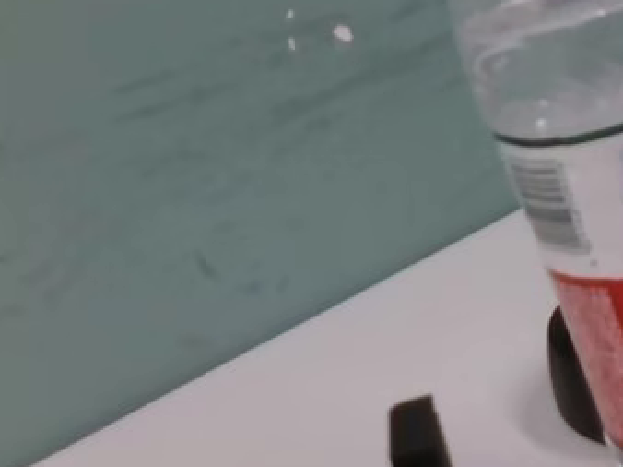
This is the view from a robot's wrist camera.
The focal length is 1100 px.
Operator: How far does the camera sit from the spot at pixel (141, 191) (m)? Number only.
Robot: 0.516
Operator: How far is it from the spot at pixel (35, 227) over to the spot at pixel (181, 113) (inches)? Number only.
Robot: 3.2
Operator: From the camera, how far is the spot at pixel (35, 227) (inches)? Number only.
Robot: 19.8
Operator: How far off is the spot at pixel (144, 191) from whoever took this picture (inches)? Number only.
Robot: 20.3
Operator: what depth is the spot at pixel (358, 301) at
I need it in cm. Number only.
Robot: 54.8
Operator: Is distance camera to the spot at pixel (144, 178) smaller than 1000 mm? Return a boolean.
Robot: true
